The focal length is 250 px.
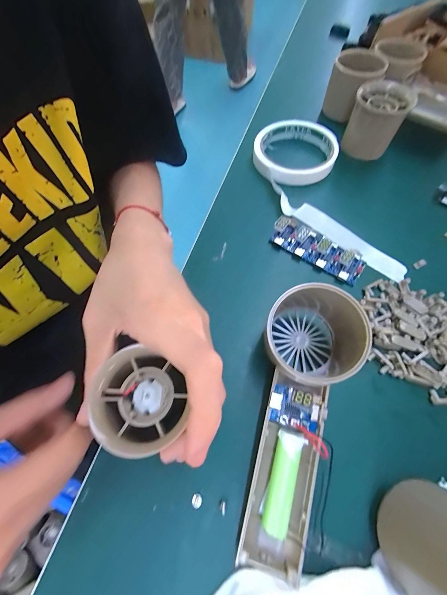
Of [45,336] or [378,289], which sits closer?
[378,289]

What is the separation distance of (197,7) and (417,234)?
1893 mm

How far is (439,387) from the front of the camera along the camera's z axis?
178mm

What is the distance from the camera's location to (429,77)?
294mm

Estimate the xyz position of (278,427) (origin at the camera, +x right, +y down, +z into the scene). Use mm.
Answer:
(34, 81, 154)

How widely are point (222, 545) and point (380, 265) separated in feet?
0.78

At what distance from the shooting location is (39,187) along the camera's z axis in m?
0.20

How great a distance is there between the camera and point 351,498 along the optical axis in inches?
6.09

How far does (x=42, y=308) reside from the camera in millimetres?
252

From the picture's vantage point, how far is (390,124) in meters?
0.24

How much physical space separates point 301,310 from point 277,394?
2.90 inches

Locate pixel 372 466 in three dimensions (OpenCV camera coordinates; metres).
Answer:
(0.097, 0.109, 0.162)

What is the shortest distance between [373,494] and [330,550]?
41 millimetres

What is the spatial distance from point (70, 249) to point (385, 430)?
0.995 ft

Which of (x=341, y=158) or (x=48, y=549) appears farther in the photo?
(x=48, y=549)

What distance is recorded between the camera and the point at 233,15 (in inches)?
43.25

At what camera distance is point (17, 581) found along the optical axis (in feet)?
1.77

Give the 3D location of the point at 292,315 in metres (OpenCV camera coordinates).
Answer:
(0.055, 0.014, 0.198)

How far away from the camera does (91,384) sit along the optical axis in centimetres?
15.2

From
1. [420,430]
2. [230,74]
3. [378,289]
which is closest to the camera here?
[420,430]

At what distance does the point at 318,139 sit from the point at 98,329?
0.31 meters

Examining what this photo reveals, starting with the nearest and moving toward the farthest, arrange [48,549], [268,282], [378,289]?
[378,289] < [268,282] < [48,549]

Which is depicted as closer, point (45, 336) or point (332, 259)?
point (332, 259)
